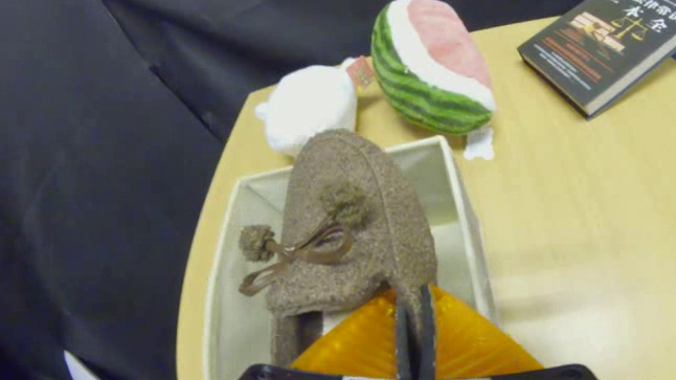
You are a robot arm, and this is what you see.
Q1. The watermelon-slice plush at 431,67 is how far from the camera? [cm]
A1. 35.1 centimeters.

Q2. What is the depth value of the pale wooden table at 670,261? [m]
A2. 0.197 meters.

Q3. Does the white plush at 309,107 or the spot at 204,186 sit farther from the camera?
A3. The spot at 204,186.

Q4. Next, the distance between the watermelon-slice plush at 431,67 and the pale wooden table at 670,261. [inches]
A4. 14.2 inches.

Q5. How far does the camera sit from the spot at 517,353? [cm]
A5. 8.5 centimeters.

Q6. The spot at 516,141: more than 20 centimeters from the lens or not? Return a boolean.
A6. True

